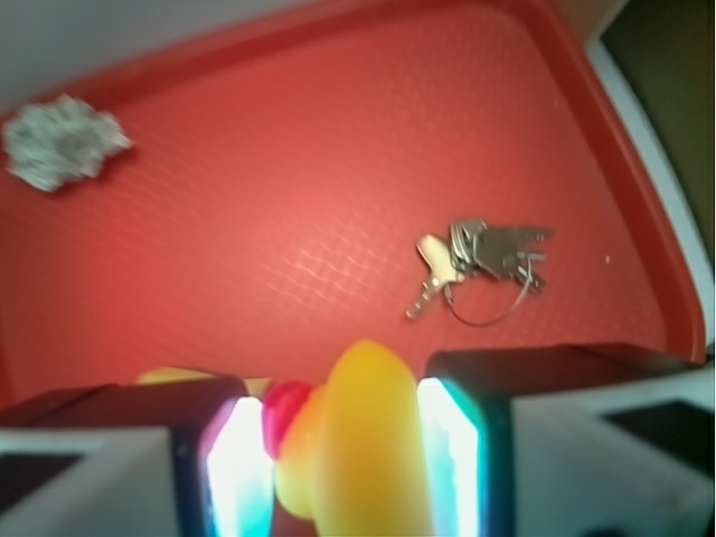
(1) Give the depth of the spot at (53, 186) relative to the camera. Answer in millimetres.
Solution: 207
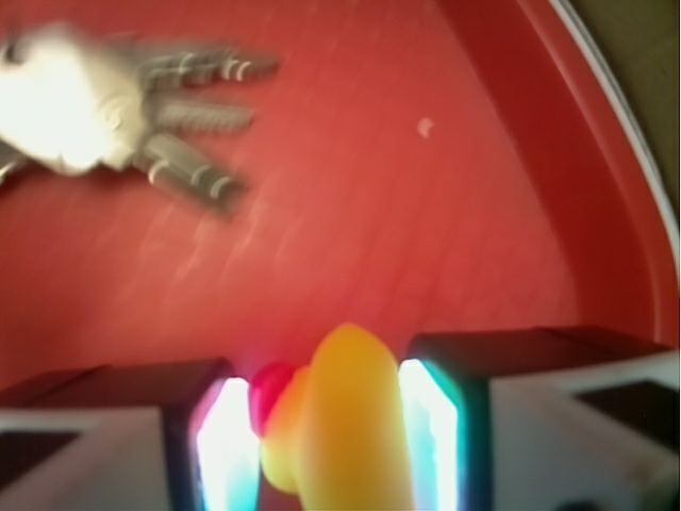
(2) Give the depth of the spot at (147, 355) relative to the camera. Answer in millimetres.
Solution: 68
